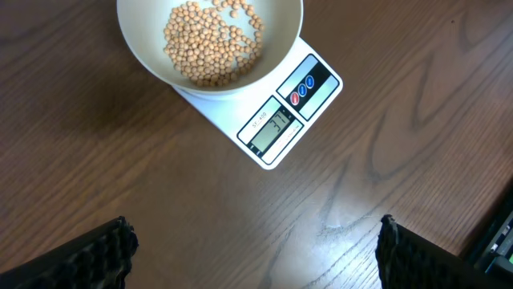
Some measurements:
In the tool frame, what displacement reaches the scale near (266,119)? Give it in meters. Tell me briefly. You'd move 0.010 meters right, 0.038 meters down and 0.226 meters forward.
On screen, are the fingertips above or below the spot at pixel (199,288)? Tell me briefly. In the picture, the fingertips are above the spot at pixel (199,288).
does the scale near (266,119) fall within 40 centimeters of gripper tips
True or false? True.
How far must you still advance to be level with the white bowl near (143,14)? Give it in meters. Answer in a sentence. Along the gripper's pointing direction, the white bowl near (143,14) lies ahead of the fingertips by 0.213 meters.
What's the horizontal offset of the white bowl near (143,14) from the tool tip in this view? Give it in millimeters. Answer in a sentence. The horizontal offset in the image from the tool tip to the white bowl near (143,14) is 113 millimeters left.
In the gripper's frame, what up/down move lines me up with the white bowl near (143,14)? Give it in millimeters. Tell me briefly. It's 75 millimeters up in the gripper's frame.
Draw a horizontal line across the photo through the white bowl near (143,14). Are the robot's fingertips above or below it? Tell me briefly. The robot's fingertips appear below the white bowl near (143,14) in the photo.
